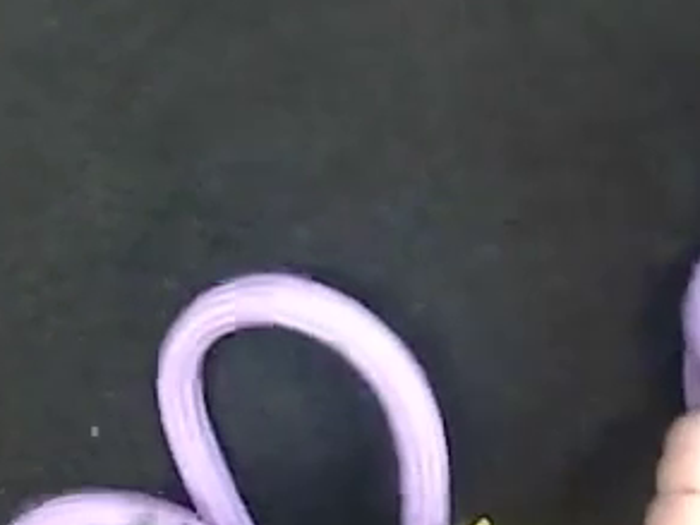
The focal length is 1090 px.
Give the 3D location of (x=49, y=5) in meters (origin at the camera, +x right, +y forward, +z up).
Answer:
(-0.034, 0.123, 0.029)

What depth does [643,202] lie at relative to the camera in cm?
13.8

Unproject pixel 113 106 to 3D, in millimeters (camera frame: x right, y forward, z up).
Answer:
(-28, 128, 18)

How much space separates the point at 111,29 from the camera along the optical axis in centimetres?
12.5

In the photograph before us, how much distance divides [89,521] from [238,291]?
4.1cm

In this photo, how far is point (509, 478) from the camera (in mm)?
154

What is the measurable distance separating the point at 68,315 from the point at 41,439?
2.0cm

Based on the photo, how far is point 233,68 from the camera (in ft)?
0.419

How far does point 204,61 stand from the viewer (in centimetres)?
12.7

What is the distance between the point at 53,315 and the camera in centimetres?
14.0

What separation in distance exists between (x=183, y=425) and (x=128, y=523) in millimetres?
18

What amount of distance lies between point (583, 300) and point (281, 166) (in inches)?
1.71

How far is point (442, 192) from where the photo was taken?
0.135 m

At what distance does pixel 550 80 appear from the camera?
131 millimetres

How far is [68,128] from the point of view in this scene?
0.420ft

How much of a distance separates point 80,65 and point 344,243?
3.8 cm

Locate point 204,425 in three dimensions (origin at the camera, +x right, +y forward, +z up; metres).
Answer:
(-0.020, 0.147, -0.022)
